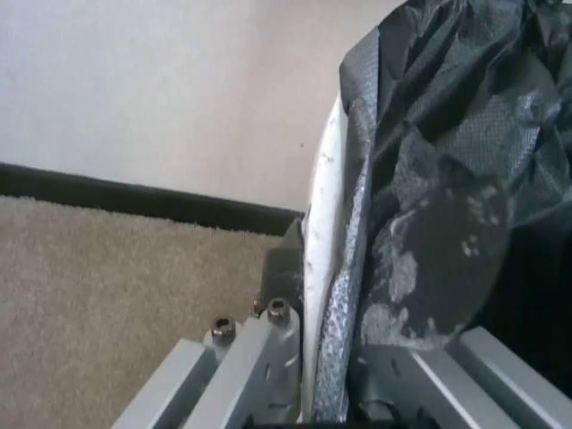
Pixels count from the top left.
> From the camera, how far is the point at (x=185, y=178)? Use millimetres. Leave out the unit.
500
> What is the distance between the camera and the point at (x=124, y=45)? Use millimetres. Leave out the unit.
371
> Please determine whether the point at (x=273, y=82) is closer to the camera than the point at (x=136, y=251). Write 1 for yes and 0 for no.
1
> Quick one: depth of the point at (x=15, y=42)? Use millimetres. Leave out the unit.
355
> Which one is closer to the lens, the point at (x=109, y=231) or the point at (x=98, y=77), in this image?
point at (x=98, y=77)
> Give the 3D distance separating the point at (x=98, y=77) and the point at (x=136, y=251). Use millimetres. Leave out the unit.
212
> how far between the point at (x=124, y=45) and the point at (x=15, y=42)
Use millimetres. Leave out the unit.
127
